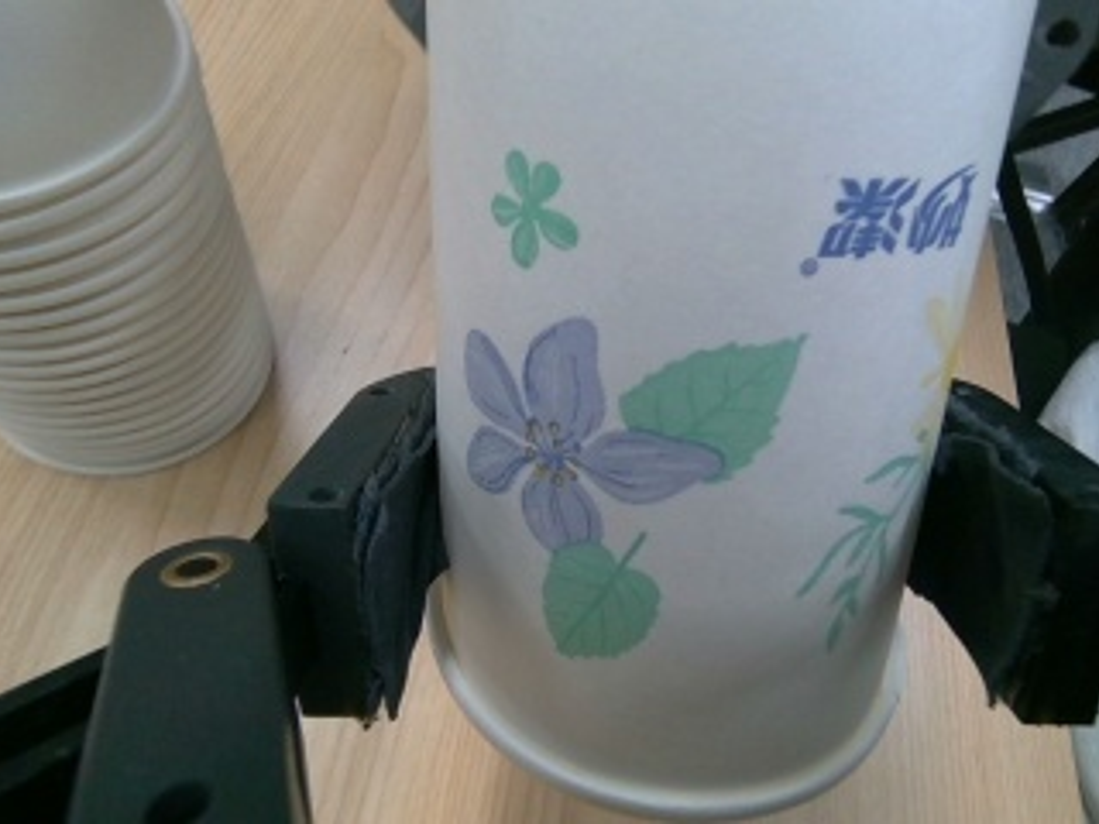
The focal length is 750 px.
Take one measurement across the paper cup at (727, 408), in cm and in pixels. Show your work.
Physical span ~ 5.0 cm
Endpoints: (441, 408), (939, 408)
Span in the image = 939 - 441 = 498 px
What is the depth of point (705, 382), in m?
0.06
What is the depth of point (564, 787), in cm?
8.6
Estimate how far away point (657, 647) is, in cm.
7.6
